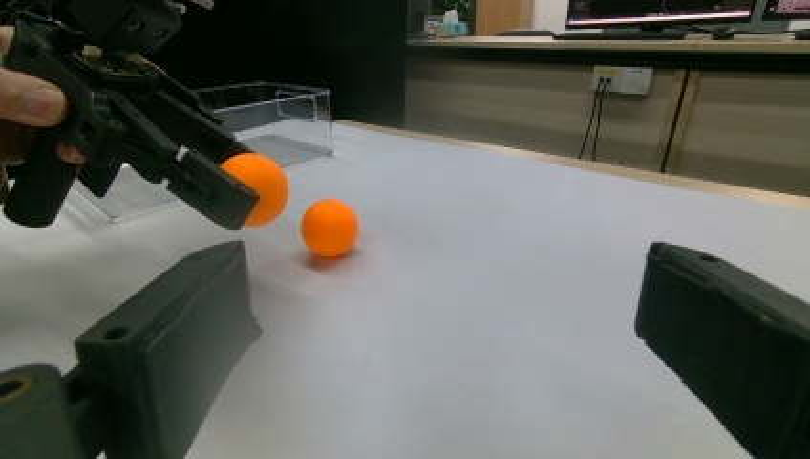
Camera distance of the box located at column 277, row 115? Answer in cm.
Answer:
about 43.9 centimetres
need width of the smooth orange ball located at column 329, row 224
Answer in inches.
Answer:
about 1.4 inches
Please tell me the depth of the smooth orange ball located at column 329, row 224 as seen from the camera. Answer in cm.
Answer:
about 27.4 centimetres
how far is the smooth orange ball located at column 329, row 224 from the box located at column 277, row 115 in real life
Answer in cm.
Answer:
about 21.9 centimetres
